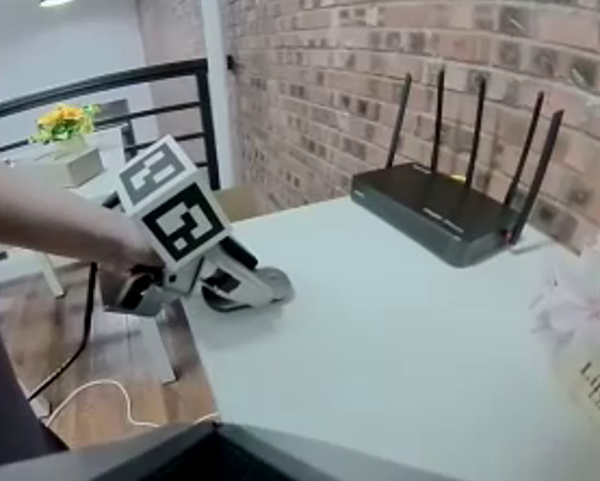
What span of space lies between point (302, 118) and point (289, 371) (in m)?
1.07

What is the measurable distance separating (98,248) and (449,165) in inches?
27.67

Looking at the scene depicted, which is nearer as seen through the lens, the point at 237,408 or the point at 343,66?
the point at 237,408

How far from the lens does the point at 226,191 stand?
1698mm

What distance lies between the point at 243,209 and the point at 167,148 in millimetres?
1492

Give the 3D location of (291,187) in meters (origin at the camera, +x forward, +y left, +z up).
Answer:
(1.435, 0.034, 0.232)

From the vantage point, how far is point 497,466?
9.08 inches

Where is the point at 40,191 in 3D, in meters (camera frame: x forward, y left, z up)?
(0.224, 0.220, 0.046)

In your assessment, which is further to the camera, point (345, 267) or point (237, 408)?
point (345, 267)

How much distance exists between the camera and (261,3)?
3.955 feet

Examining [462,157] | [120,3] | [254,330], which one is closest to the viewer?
[254,330]

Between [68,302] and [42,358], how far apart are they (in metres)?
0.36

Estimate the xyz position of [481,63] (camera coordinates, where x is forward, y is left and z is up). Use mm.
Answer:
(568, -353, 328)

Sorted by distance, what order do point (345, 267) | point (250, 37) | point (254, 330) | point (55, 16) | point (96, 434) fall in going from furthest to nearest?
point (55, 16) → point (250, 37) → point (96, 434) → point (345, 267) → point (254, 330)

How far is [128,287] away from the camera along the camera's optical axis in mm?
282

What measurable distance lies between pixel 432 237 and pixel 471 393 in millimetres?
233

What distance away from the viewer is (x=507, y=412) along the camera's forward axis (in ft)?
0.90

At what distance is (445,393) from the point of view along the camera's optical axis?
29.3 centimetres

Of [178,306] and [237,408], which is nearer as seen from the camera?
[237,408]

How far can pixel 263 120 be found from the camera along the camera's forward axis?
1.51 meters

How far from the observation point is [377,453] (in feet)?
0.79

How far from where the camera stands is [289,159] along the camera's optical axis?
4.534ft

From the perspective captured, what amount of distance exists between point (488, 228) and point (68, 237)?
0.52m
